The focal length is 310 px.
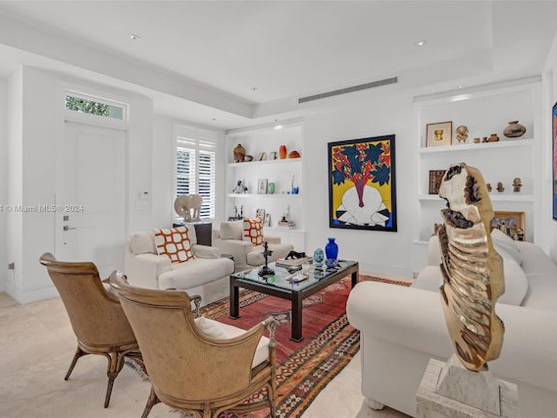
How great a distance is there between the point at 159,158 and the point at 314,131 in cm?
290

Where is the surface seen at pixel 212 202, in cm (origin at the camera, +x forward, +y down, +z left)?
(671, -14, 143)

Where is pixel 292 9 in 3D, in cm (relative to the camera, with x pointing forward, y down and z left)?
(288, -183, -13)

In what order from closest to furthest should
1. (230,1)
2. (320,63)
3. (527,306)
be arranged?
(527,306)
(230,1)
(320,63)

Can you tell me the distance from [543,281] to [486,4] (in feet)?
8.02

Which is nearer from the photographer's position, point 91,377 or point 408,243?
point 91,377

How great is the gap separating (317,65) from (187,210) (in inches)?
126

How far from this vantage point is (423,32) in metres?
3.35

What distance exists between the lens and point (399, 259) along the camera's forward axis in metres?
4.97

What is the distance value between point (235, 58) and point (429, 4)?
84.9 inches

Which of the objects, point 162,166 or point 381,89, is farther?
point 162,166

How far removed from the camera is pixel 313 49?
3686 mm

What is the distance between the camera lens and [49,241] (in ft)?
12.6

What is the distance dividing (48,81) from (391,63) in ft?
14.1

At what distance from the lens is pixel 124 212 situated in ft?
15.2

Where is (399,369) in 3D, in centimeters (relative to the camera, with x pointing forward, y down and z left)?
(167, 84, -64)

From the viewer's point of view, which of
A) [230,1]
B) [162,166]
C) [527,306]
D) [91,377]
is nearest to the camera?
[527,306]

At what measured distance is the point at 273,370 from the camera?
175 cm

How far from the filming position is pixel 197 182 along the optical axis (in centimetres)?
639

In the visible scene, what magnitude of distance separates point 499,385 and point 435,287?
151 centimetres

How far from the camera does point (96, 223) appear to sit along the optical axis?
4.32 meters

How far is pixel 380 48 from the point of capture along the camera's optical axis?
3.69 meters

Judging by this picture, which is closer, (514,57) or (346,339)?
(346,339)
